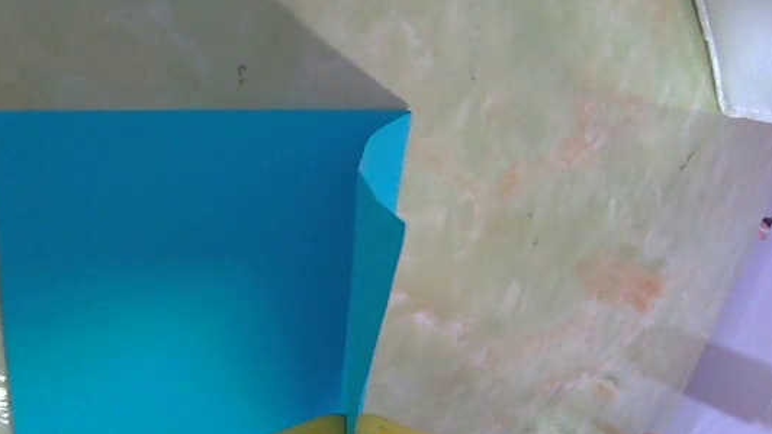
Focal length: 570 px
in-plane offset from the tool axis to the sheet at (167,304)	3.6 centimeters to the left, 0.4 centimeters up
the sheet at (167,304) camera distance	11.4 centimeters
